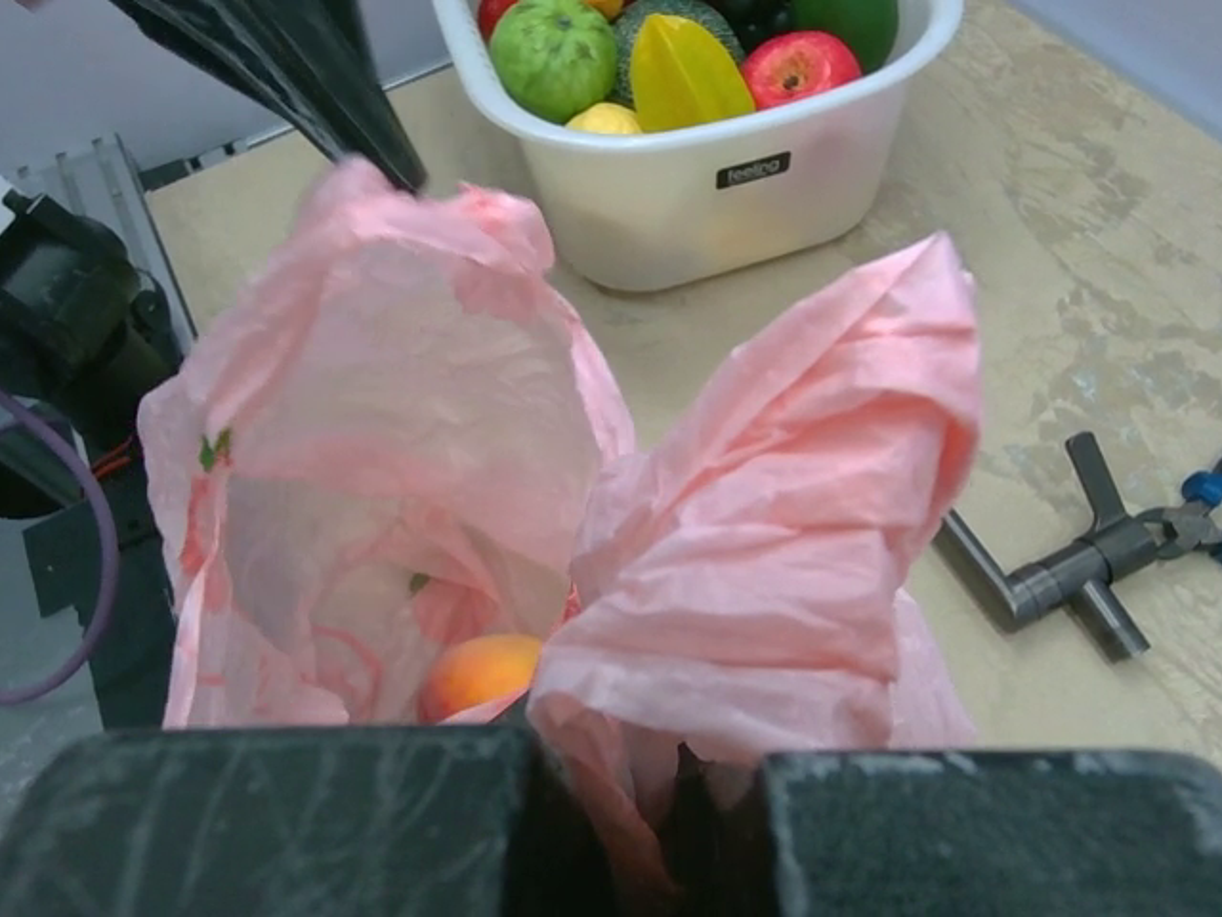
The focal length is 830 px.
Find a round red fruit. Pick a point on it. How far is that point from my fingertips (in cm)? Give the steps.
Where the fingertips would meet: pixel (653, 617), depth ≈ 14.8 cm
Round red fruit: pixel (802, 62), depth ≈ 46.7 cm
Ahead = object depth − fingertip depth = 46.7 − 14.8 = 31.9 cm
Right of the fingertips ≈ 8.0 cm
Down from the fingertips ≈ -25.7 cm
Straight-line distance = √(ahead² + right² + down²) = √(31.9² + 8.0² + (-25.7)²) = 41.7 cm
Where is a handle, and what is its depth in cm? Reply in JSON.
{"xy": [1207, 486], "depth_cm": 43.9}
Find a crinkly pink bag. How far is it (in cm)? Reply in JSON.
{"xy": [403, 482], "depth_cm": 24.0}
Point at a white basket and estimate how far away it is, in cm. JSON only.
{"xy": [680, 205], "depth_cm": 47.8}
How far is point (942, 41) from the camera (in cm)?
44.5
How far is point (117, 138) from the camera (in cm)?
67.8
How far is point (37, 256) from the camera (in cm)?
41.2
